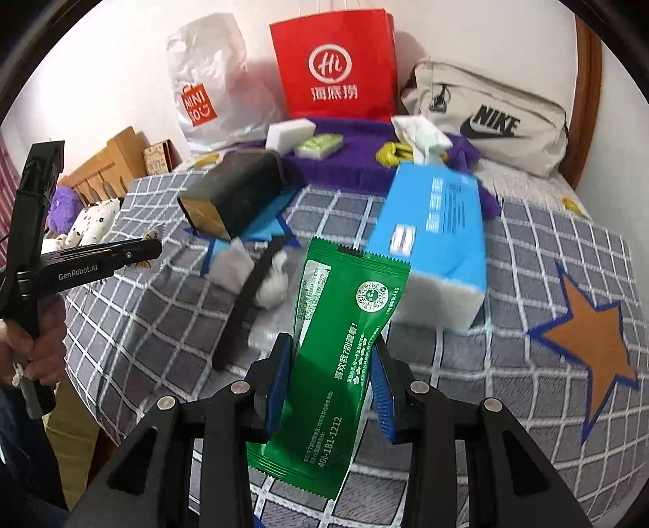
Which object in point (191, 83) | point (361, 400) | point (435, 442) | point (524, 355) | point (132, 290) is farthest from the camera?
point (191, 83)

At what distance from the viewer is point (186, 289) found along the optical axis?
23.1cm

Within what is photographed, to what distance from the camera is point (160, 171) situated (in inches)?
29.05

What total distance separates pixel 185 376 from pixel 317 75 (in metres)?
0.528

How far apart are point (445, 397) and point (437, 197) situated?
16.9cm

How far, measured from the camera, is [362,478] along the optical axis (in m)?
0.113

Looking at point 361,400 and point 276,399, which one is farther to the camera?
point 361,400

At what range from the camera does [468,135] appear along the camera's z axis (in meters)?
0.343

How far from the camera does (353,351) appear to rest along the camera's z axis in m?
0.109

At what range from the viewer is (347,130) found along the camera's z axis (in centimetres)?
42.9

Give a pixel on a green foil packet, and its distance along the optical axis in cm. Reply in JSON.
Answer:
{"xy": [336, 362], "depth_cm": 10.7}

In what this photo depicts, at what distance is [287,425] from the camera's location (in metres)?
0.095

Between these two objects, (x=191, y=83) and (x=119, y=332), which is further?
(x=191, y=83)

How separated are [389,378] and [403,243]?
10.2 centimetres

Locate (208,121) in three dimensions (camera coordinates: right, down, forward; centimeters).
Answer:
(-25.8, -32.9, 41.1)

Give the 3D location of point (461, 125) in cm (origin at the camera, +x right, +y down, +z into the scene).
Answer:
(23.5, -26.8, 33.9)

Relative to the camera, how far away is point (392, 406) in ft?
0.234

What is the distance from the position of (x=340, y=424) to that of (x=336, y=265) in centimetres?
7.7
